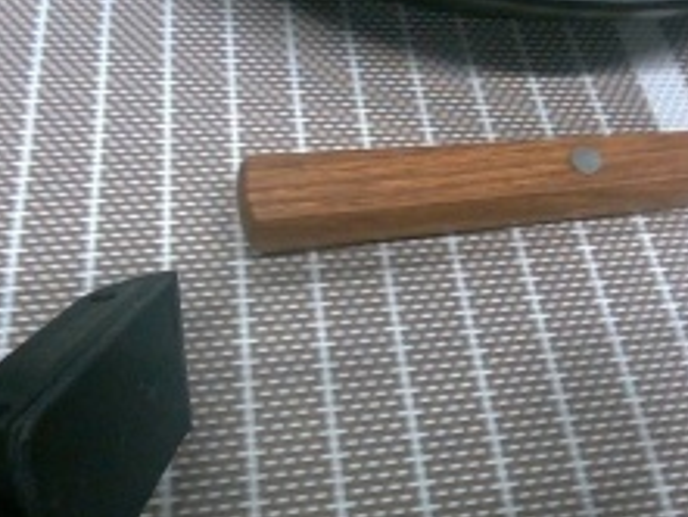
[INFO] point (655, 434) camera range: 10.7 centimetres
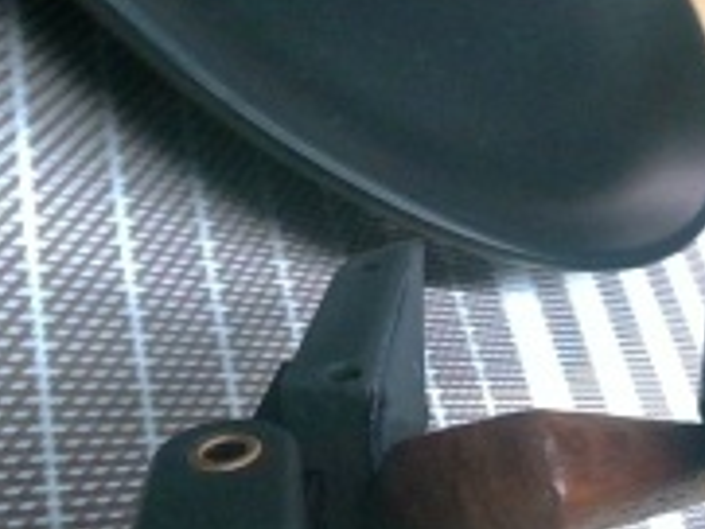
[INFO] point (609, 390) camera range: 17.6 centimetres
